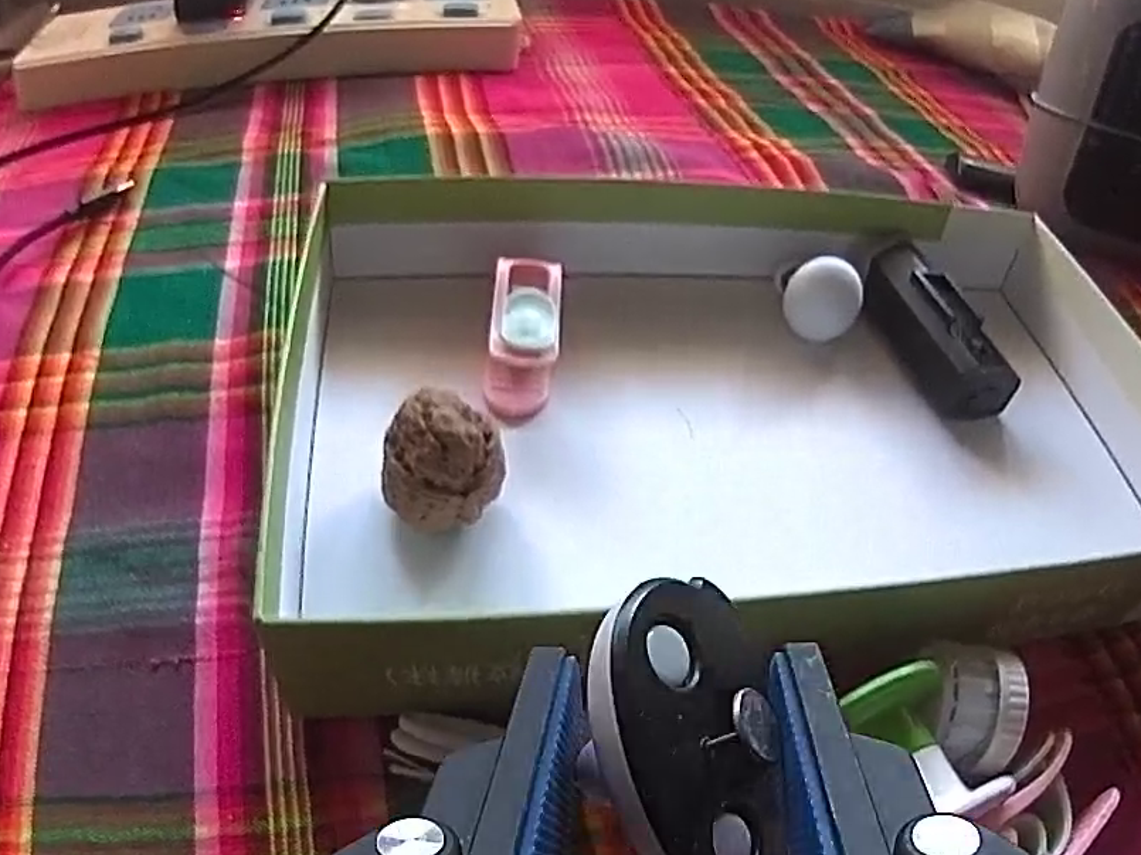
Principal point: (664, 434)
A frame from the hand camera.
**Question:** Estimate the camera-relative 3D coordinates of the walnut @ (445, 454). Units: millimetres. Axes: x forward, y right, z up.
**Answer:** 174, -46, -1

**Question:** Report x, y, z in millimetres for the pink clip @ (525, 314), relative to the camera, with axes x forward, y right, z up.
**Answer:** 214, -36, 34

